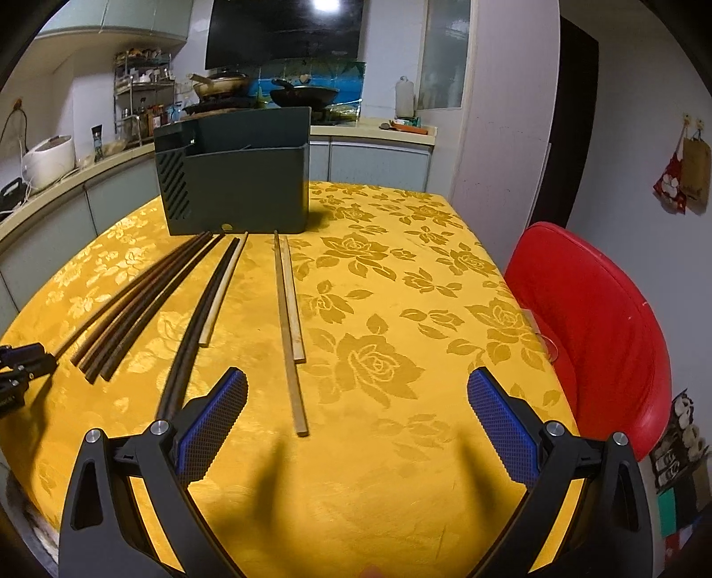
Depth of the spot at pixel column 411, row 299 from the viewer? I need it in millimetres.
252 mm.
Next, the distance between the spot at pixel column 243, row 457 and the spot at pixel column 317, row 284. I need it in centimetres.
17 cm.
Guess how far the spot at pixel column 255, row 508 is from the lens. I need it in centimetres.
10 cm.
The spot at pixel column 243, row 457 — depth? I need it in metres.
0.12 m.
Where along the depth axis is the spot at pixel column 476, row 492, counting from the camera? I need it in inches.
4 in.
